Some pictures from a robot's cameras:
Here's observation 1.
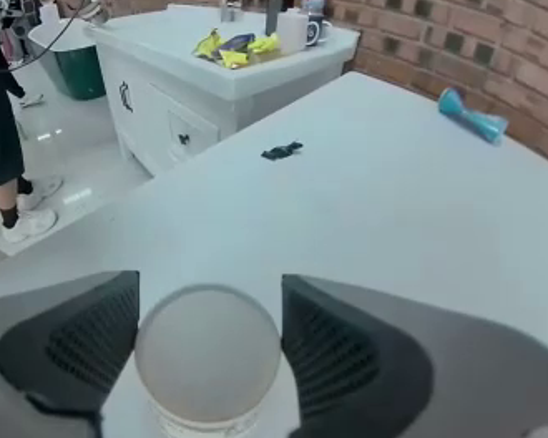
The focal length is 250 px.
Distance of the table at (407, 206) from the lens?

Around 11.8 inches.

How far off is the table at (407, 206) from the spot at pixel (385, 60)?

Around 21.4 inches.

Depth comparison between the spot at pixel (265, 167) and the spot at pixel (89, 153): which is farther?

The spot at pixel (89, 153).

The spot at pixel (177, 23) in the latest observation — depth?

Around 28.7 inches.

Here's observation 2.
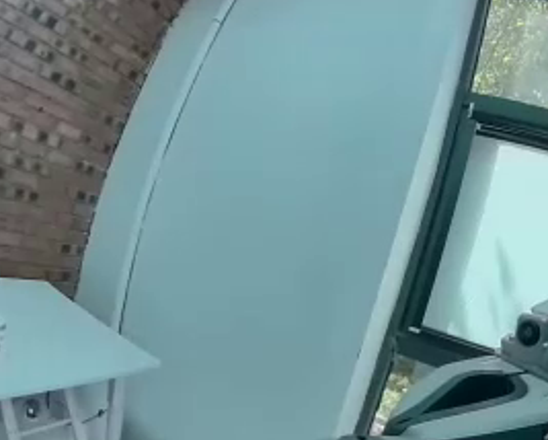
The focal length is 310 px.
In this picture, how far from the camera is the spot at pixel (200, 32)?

Around 56.7 inches.

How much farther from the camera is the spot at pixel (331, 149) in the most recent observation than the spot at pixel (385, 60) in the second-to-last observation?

11.5 inches.

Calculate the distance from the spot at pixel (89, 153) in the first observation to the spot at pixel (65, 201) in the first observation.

Around 15.9 inches.

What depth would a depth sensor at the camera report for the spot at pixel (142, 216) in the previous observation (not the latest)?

Around 9.2 inches.

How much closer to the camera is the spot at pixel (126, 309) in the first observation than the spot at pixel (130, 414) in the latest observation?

39.2 inches.

